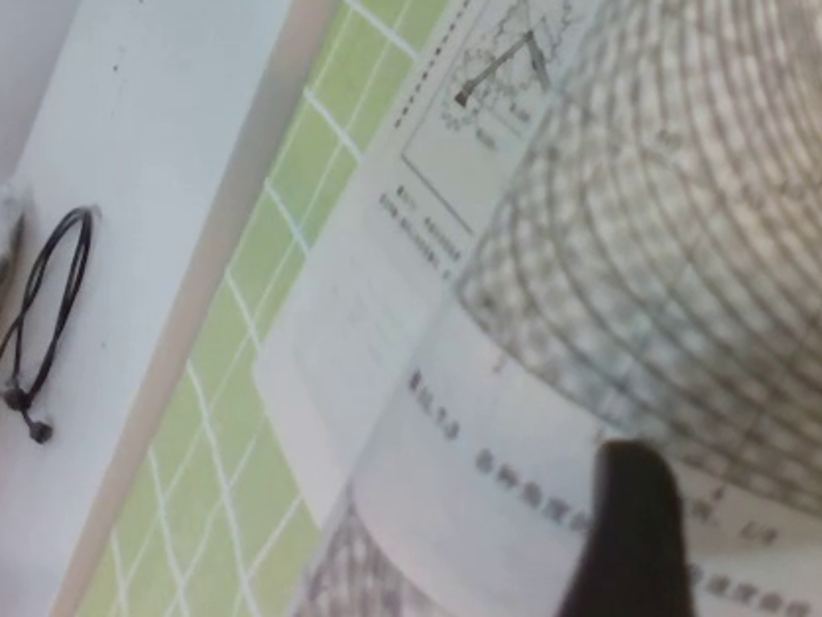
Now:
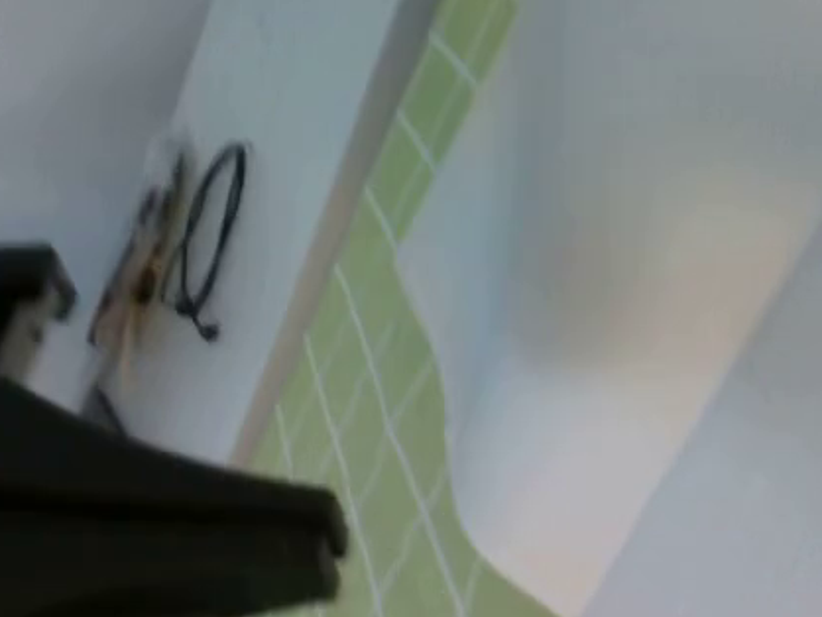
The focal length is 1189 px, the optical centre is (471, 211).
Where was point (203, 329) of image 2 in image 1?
[35, 426]
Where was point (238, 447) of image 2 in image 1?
[68, 574]
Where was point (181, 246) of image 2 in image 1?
[17, 324]
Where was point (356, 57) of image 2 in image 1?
[219, 118]
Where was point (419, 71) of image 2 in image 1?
[291, 138]
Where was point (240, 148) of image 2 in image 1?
[87, 214]
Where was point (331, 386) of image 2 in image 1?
[177, 515]
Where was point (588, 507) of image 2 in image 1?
out of view
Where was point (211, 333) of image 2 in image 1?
[43, 431]
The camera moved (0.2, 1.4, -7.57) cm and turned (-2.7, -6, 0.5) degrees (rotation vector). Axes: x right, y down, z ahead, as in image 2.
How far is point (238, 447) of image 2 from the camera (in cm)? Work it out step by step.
Same point in image 1: (68, 574)
Lens distortion: small
With the camera's turn undone = (68, 574) rotated by (2.7, 6, -0.5) degrees = (210, 507)
Parallax in y = 507 - 447 = 60 px
Pixels from centre = 507 - 211 = 296 px
Depth = (focal length · move down - pixels from centre · move ahead) / parallax = (1189 · 1.4 - 296 · (-7.57)) / 60 = (1664.6 - (-2240.72)) / 60 = 3905.32 / 60 = 65.1 cm
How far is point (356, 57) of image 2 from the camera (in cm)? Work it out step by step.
Same point in image 1: (219, 118)
Lens distortion: small
With the camera's turn undone = (219, 118) rotated by (2.7, 6, -0.5) degrees = (345, 65)
Parallax in x = 345 - 356 = -11 px
Pixels from centre = 345 - 471 = -126 px
Depth = (focal length · move right - pixels from centre · move ahead) / parallax = (1189 · 0.2 - (-126) · (-7.57)) / (-11) = (237.8 - 953.82) / (-11) = -716.02 / (-11) = 65.1 cm
